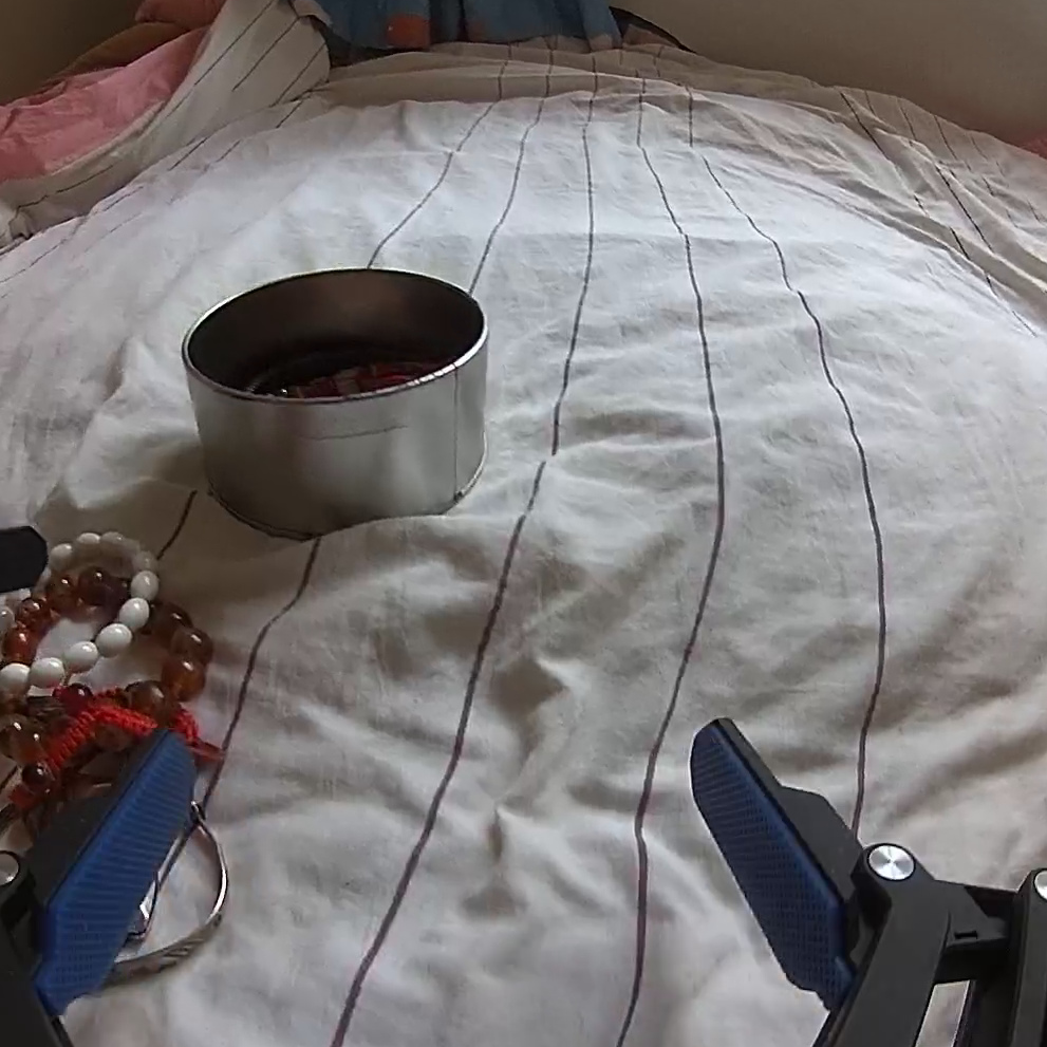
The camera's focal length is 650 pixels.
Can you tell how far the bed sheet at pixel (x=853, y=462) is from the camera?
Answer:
about 18.1 cm
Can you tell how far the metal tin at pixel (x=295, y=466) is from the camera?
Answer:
about 17.2 cm
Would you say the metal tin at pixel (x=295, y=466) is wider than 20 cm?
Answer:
no
